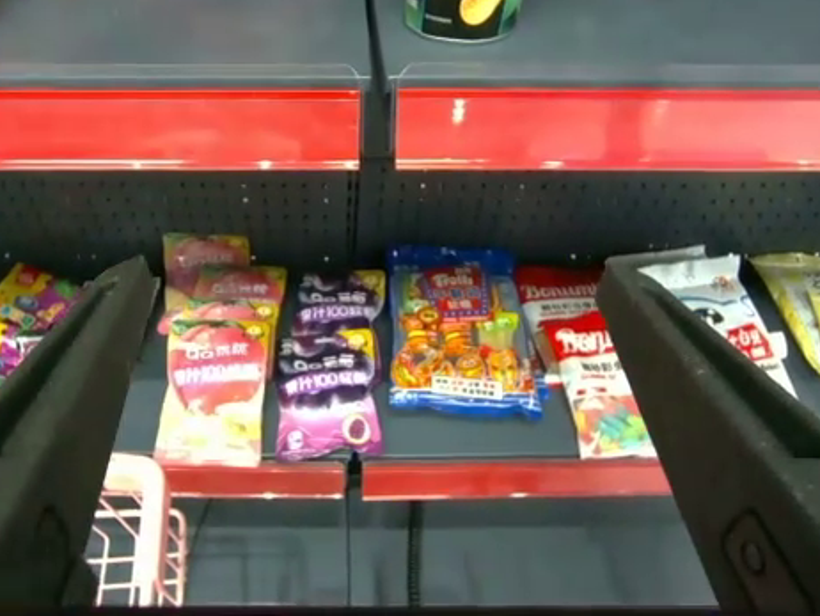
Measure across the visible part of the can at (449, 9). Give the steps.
Physical span ≈ 6.2 cm
Opposite edges: (405, 9), (519, 9)
Apparent span = 519 − 405 = 114 px
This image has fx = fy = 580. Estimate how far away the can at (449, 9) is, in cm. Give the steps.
Depth = focal length × physical span / apparent span = 580 × 6.2 / 114 = 31.5 cm
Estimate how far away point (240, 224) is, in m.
0.728
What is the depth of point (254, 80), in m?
0.280
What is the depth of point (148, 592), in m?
0.338
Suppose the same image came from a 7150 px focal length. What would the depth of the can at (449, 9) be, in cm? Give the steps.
Depth = focal length × physical span / apparent span = 7150 × 6.2 / 114 = 388.9 cm
